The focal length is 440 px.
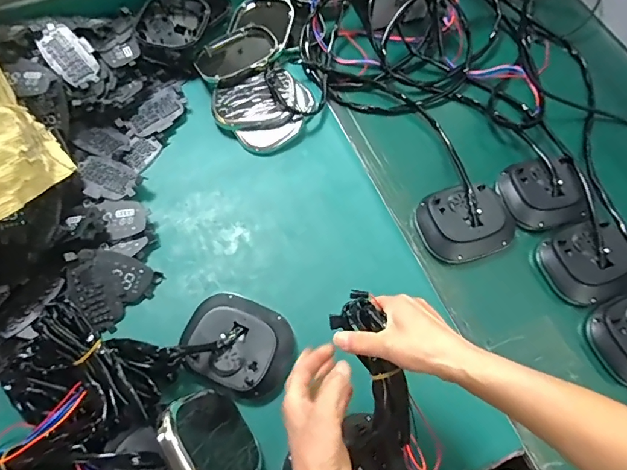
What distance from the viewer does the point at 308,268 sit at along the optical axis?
0.614 metres

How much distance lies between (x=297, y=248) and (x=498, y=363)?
0.334m

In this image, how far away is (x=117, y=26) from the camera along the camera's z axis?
0.771 m

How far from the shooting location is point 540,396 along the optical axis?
340 mm

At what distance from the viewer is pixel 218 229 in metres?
0.662

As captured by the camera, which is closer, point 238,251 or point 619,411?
point 619,411

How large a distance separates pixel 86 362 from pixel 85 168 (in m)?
0.318

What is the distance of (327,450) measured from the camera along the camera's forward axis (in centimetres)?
35.4

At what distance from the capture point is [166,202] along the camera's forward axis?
67.7 centimetres

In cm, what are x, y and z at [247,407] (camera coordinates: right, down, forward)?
(-8.3, 21.8, 55.3)

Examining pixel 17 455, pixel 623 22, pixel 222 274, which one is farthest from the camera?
pixel 623 22

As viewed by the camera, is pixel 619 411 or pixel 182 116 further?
pixel 182 116

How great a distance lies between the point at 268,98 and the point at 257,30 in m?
0.157

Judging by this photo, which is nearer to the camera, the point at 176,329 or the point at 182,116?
the point at 176,329

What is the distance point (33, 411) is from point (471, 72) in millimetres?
847

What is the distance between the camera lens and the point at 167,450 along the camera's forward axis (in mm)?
422

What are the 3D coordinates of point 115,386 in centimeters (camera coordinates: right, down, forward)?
(-22.3, 17.1, 49.4)

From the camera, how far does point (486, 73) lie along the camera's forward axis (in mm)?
789

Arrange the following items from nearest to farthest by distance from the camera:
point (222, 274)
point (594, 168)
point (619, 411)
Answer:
point (619, 411) → point (222, 274) → point (594, 168)

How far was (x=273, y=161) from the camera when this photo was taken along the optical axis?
2.328 ft

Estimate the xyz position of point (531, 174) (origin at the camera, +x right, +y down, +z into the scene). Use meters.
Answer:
(0.344, -0.095, 0.687)

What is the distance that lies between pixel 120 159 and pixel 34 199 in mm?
146

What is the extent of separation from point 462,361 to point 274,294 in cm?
30.1
